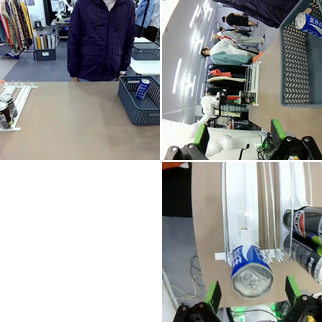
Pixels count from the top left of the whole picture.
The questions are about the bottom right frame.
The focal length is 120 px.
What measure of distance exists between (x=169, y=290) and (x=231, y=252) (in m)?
1.506

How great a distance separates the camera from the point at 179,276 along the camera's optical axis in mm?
1268

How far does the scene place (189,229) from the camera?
3.781 ft

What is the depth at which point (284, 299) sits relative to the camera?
0.323 metres

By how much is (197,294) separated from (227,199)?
141.8 centimetres

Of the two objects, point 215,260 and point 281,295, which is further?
point 281,295

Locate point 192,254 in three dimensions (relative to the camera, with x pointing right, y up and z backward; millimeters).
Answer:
(-529, -132, -1216)

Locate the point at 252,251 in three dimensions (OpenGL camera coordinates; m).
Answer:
(0.014, -0.013, -0.165)

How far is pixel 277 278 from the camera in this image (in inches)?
11.84

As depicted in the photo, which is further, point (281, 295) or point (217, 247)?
point (281, 295)

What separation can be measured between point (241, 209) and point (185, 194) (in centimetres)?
61.1

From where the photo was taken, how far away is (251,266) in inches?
5.16

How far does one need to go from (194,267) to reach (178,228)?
462 mm

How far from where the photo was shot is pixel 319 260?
13.8 centimetres

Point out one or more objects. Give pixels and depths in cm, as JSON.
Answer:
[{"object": "dispenser", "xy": [249, 202], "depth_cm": 24.5}, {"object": "blue can", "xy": [246, 262], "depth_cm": 13.6}]

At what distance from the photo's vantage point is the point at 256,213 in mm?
251

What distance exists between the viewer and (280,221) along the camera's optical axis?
25.6cm

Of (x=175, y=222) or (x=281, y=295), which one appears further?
(x=175, y=222)
